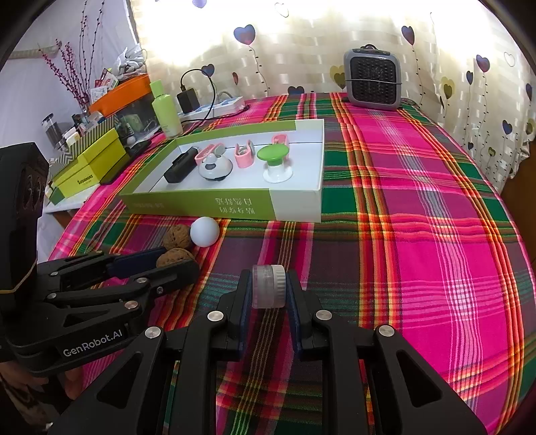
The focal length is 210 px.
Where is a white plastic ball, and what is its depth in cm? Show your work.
Position in the image: (203, 230)
Opposite edges: (204, 216), (204, 247)
Size in pixels = 247 - 216 = 31 px
Real size: about 2.5 cm
Distance = focal length * real size / size in pixels = 210 * 2.5 / 31 = 16.9 cm
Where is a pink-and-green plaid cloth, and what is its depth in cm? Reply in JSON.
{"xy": [415, 247], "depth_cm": 12.9}
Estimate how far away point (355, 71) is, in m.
0.29
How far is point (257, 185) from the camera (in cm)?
21.7
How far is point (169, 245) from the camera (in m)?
0.16
